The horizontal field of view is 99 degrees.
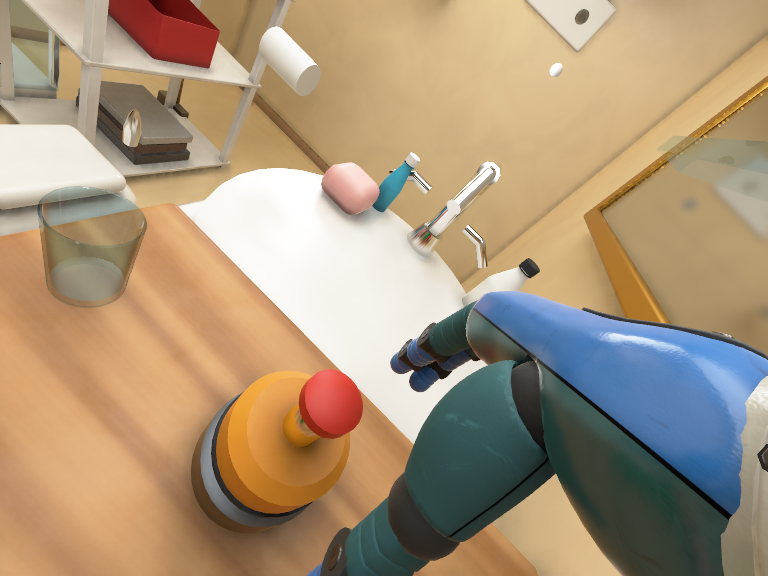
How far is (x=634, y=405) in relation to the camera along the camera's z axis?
5.4 centimetres

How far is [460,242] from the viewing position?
224.0 cm

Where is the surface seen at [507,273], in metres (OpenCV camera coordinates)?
(0.226, -0.026, 0.602)

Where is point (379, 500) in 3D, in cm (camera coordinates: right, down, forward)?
(-0.4, 19.9, 30.9)

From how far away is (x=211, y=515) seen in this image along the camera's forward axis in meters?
0.23

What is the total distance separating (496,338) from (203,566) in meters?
0.25

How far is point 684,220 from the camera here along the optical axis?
0.62m

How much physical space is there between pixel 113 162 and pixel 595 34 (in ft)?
7.32

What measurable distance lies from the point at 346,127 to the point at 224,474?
237.2 centimetres

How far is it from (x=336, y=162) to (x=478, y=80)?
41.51 inches

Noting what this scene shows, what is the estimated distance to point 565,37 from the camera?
160.1cm

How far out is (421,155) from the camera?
6.936ft

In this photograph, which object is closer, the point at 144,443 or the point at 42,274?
the point at 144,443

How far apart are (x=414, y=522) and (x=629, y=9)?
87.25 inches

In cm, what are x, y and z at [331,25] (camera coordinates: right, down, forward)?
(-32.2, -161.0, 202.1)

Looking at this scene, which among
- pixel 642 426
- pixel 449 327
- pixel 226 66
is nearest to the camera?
pixel 642 426

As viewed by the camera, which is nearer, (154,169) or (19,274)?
(19,274)

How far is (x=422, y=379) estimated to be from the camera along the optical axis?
20.3cm

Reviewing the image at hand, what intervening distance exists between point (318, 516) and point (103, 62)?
137.7 centimetres

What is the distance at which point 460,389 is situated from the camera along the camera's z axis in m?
0.09

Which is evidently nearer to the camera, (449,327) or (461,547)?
(449,327)

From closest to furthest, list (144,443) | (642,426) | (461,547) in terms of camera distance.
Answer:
(642,426) < (144,443) < (461,547)

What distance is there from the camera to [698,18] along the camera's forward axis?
1415 millimetres
